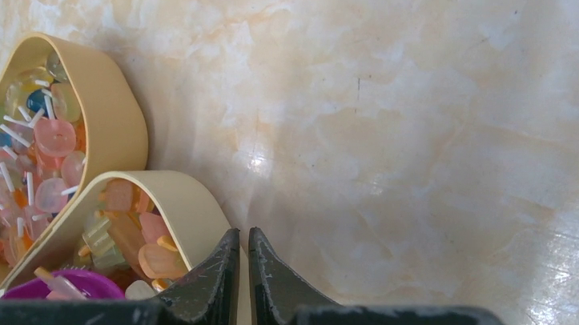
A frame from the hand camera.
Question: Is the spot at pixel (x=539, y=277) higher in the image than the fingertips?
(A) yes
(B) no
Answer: B

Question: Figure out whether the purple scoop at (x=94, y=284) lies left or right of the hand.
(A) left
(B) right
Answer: A

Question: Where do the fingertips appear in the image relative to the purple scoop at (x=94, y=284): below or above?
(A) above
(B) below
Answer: A

